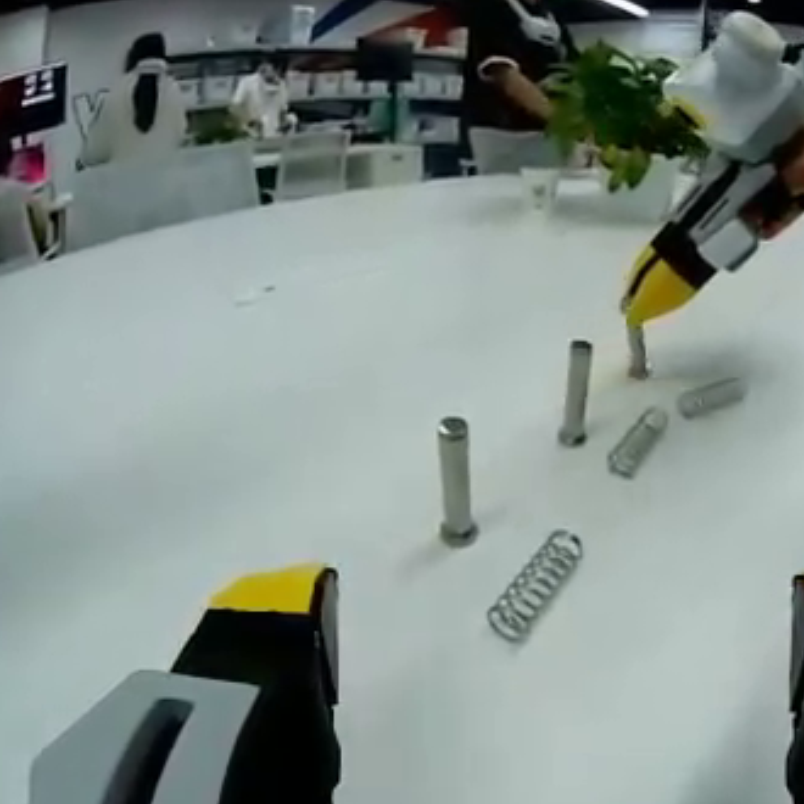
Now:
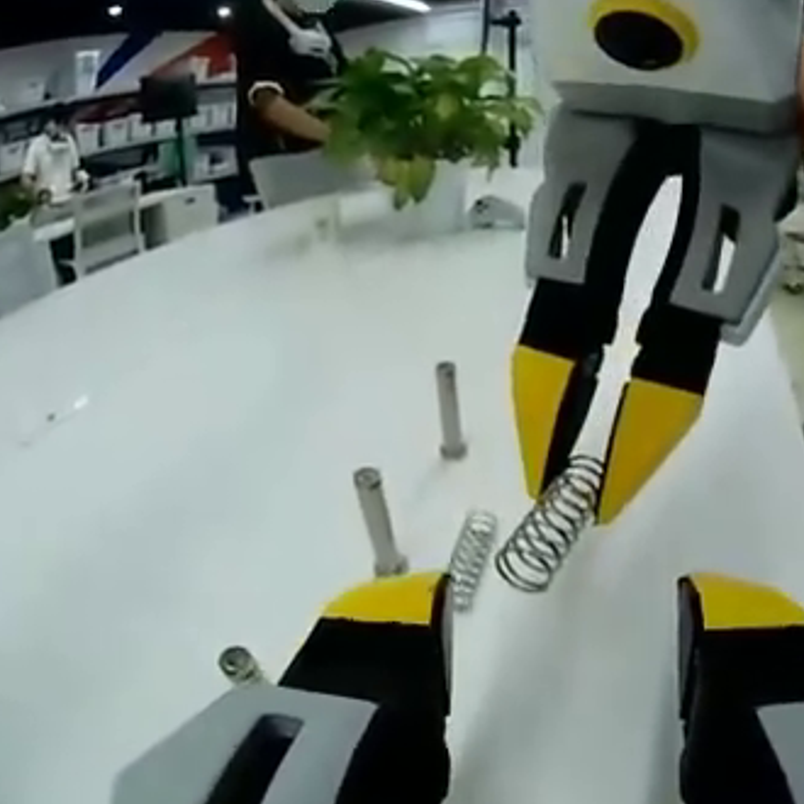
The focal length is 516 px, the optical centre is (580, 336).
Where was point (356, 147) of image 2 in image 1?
[579, 131]
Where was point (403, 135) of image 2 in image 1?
[626, 125]
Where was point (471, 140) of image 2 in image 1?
[688, 140]
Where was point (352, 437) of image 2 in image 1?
[553, 350]
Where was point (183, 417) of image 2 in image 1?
[399, 311]
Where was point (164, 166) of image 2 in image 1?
[374, 122]
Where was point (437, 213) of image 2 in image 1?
[649, 201]
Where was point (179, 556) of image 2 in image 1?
[380, 400]
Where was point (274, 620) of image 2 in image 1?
hidden
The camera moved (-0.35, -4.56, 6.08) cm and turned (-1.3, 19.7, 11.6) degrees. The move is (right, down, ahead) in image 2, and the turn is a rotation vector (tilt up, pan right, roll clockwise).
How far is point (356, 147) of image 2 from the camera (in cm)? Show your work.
Same point in image 1: (579, 131)
Lens distortion: too large to triangulate
Depth: about 70.3 cm
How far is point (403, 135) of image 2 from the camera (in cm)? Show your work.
Same point in image 1: (626, 125)
Lens distortion: too large to triangulate
Depth: about 69.7 cm
